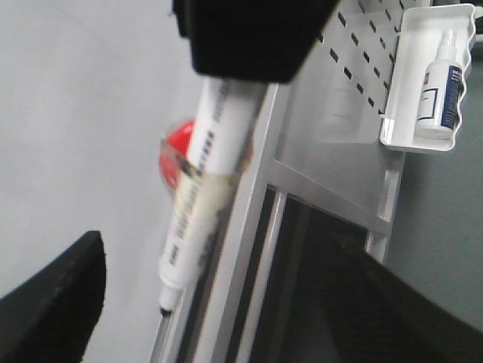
the bottle depth value = 495 millimeters
approx. length of the bottle = 144 millimeters
distance from camera to the white marker = 91 millimeters
est. length of the white plastic tray seen at (424, 23) = 195 millimeters
